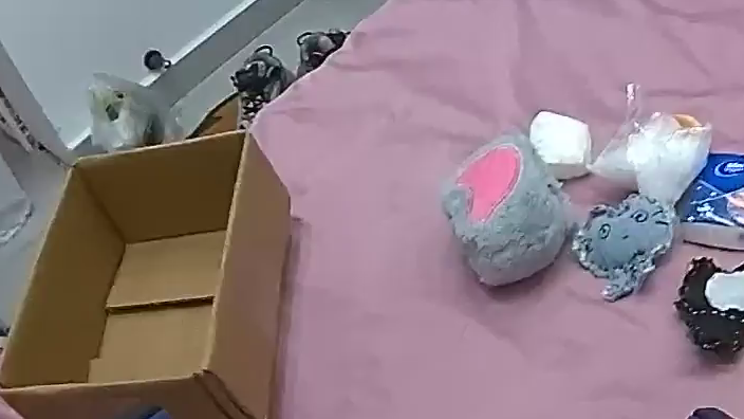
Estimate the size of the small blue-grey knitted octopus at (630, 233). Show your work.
Actual size ≈ 6.1 cm
Opposite edges: (594, 276), (656, 203)
Apparent size = √((656 - 594)² + (276 - 203)²) = 96 px
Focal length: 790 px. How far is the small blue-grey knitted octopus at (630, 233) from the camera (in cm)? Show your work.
Distance = focal length · actual size / apparent size = 790 · 6.1 / 96 = 50.2 cm
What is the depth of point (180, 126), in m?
1.570
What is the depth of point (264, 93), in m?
1.431
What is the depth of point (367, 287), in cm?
54.6
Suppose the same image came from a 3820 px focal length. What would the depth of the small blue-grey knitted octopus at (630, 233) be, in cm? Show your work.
Distance = focal length · actual size / apparent size = 3820 · 6.1 / 96 = 242.7 cm
